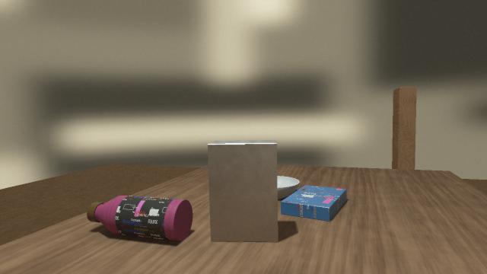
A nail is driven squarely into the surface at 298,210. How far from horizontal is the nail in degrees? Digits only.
0
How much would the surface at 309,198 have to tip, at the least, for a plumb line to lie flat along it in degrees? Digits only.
90
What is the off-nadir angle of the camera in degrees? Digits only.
85
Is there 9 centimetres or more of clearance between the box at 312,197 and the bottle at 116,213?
yes
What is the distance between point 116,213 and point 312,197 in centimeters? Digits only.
33
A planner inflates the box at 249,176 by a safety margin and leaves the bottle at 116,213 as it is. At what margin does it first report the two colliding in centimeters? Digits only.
3
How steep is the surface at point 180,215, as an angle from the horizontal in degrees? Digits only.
90
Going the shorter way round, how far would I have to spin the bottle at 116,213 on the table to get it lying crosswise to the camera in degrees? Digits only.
17
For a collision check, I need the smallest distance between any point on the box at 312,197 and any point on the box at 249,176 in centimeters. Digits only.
7
